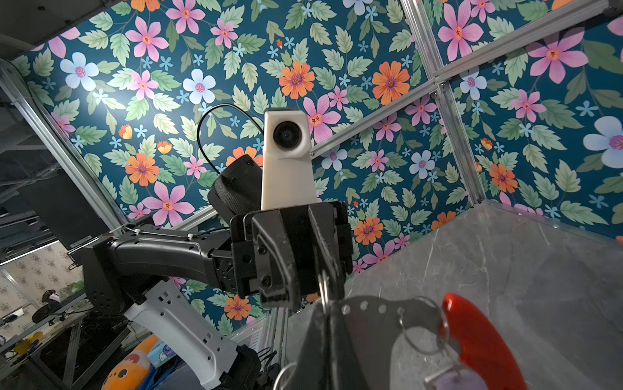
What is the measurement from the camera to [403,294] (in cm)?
54.3

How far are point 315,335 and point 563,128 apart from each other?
609mm

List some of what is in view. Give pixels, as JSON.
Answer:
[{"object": "pale lilac key", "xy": [463, 384]}]

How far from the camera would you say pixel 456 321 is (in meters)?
0.110

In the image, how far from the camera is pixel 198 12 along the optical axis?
1.920ft

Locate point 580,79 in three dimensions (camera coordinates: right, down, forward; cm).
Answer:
(43.3, -17.3, 37.0)

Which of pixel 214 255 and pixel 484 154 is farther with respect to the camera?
pixel 484 154

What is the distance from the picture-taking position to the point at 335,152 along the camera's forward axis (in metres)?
0.690

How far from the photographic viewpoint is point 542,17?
0.372 metres

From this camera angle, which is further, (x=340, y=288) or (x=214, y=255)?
(x=214, y=255)

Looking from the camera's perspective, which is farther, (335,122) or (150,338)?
(150,338)

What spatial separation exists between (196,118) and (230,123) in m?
0.095

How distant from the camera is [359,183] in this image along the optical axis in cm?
71.7

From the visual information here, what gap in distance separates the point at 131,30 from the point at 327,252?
2.628 feet

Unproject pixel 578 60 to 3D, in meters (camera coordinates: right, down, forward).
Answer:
(0.419, -0.199, 0.360)

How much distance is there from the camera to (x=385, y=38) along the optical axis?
64.3cm

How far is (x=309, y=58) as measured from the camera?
63.3cm

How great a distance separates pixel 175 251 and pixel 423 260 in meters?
0.580
